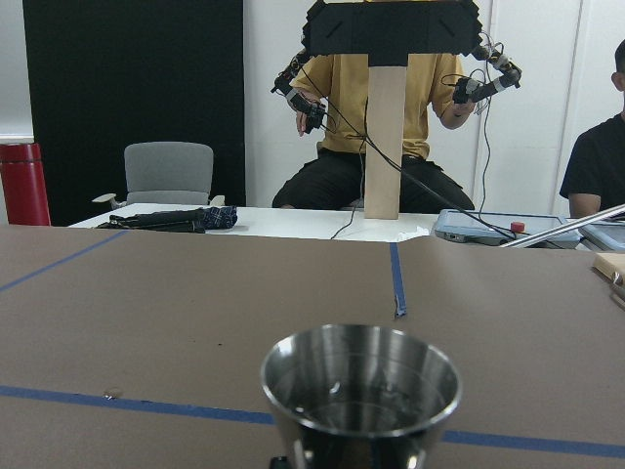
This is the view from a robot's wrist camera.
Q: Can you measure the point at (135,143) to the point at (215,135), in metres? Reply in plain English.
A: In the real scene, the point at (135,143) and the point at (215,135) are separated by 0.433 m, point to point.
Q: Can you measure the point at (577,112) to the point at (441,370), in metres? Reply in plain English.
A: In the real scene, the point at (577,112) and the point at (441,370) are separated by 2.645 m, point to point.
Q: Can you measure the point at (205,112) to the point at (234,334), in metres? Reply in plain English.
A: In the real scene, the point at (205,112) and the point at (234,334) are separated by 2.149 m, point to point.
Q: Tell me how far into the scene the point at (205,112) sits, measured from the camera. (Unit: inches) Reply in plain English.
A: The estimated depth of the point at (205,112) from the camera is 92.1 in.
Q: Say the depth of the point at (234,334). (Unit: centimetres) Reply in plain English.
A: Seen from the camera, the point at (234,334) lies at a depth of 37.6 cm.
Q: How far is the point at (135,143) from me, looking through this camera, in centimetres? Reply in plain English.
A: Looking through the camera, the point at (135,143) is about 239.9 cm away.
